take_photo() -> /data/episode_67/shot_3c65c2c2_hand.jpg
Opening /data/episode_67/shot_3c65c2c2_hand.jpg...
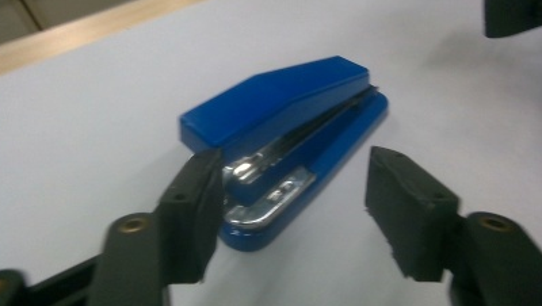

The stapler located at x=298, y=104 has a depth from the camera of 12.6 centimeters.
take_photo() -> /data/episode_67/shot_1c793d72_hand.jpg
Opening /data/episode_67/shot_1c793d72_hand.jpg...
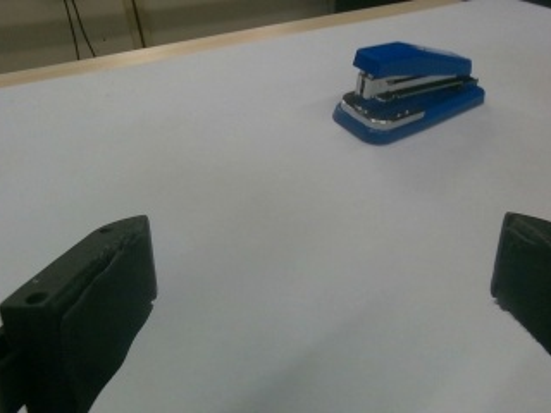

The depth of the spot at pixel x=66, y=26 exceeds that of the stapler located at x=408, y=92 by 90.4 centimeters.
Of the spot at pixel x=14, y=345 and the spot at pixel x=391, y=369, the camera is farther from the spot at pixel x=391, y=369.
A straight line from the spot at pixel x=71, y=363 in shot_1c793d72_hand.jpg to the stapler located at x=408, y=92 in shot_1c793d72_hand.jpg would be 27.8 centimeters long.
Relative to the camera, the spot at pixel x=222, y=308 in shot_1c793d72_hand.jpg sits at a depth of 17.4 centimeters.
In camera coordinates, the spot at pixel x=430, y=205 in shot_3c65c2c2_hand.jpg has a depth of 6.9 centimeters.
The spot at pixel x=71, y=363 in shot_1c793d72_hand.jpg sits 6.2 centimeters from the camera.
